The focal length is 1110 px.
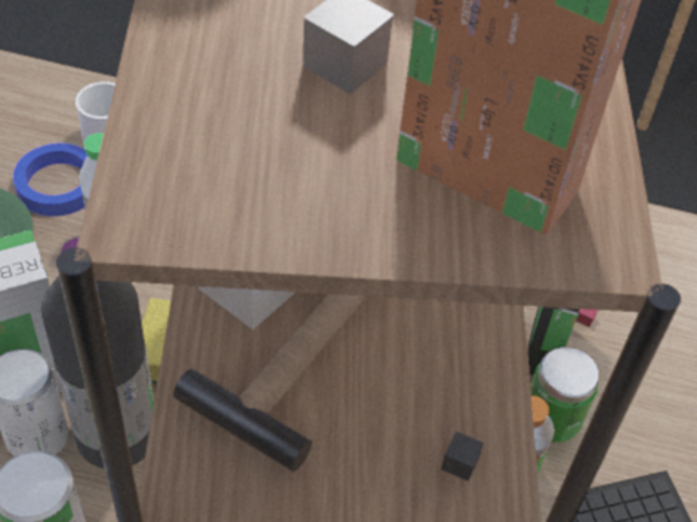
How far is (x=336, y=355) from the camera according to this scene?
0.896 meters

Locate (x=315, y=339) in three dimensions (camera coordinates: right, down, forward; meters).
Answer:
(-0.026, 0.062, 0.876)

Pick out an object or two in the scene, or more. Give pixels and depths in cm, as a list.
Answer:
- can [27, 402]: 108.6 cm
- jar [566, 389]: 115.7 cm
- hammer [268, 388]: 84.3 cm

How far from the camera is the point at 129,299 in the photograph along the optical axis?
1.015 m

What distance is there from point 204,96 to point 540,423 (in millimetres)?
610

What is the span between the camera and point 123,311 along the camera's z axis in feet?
3.299

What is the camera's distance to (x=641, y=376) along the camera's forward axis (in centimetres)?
60.1

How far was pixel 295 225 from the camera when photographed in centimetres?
57.4

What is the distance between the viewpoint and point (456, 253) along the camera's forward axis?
22.36 inches

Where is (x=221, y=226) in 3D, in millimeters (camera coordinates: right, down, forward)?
(-65, -17, 570)

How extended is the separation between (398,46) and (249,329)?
322 millimetres

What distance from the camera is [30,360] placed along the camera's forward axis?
43.82 inches

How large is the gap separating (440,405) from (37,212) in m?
0.713

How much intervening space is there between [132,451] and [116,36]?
1885mm

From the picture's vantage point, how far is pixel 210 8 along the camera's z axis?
2.226ft
